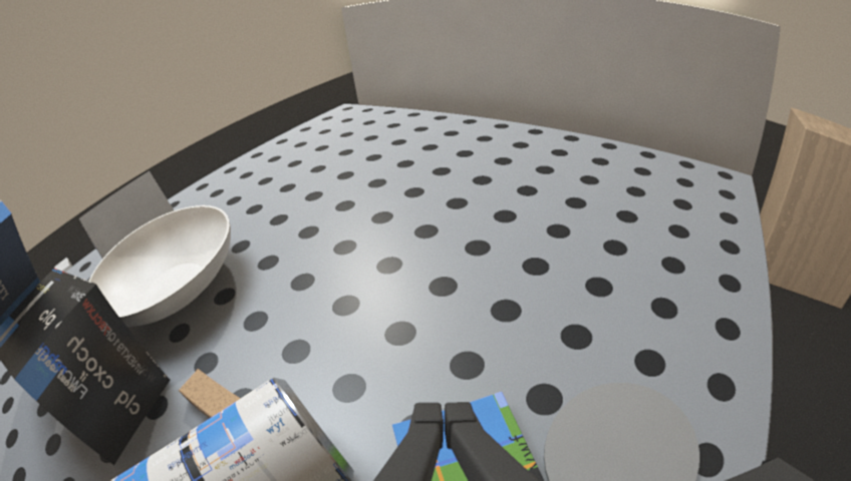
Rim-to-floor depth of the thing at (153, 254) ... 42 millimeters
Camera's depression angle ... 36 deg
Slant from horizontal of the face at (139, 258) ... 40 deg
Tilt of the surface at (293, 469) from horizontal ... 49 deg
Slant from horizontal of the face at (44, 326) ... 0 deg
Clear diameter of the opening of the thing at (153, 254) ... 162 millimeters
